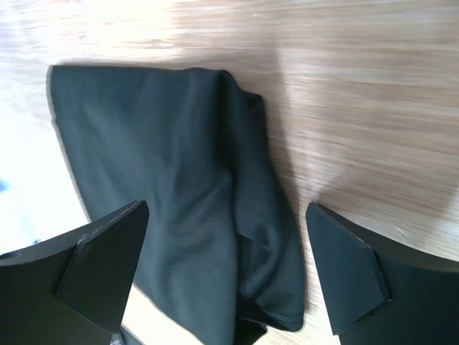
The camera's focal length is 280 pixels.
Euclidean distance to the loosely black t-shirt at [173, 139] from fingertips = 52 mm
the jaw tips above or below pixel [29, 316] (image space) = above
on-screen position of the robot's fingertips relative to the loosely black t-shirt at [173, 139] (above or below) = below
